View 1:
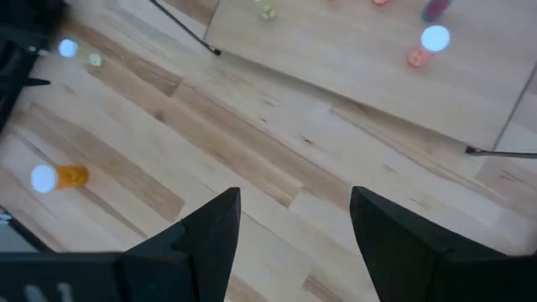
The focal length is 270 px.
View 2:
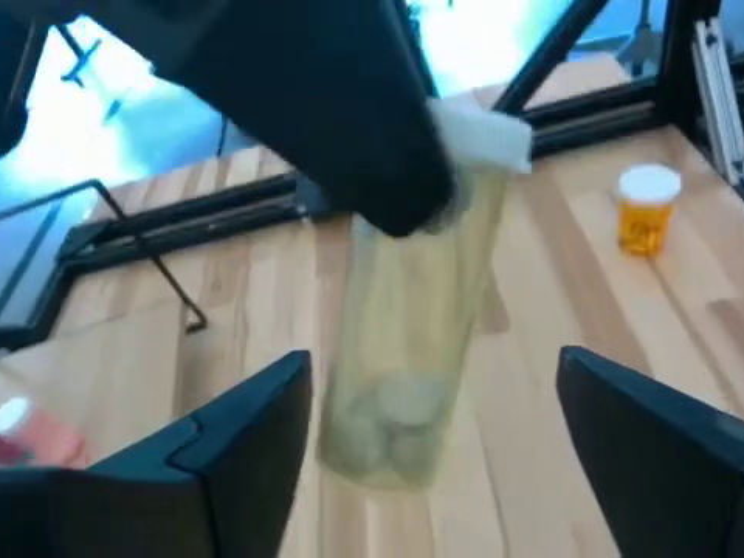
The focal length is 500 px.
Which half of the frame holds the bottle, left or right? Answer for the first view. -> right
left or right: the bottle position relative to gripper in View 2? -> left
